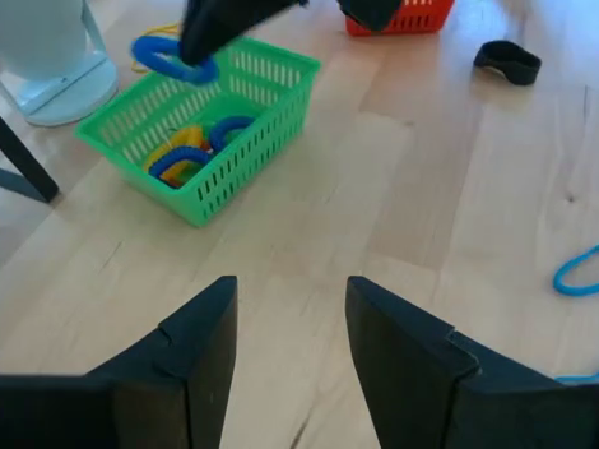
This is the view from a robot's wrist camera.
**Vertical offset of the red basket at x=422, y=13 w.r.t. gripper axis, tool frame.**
About 110 mm up.

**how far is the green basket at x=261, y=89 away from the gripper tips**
I'd put it at 272 mm.

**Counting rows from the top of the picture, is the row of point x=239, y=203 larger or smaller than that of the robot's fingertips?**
The row number is smaller for point x=239, y=203.

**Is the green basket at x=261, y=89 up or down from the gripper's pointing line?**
Shift up.

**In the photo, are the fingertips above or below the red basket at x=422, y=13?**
The fingertips appear below the red basket at x=422, y=13 in the photo.

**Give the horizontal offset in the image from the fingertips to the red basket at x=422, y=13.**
For the red basket at x=422, y=13: 148 mm right.

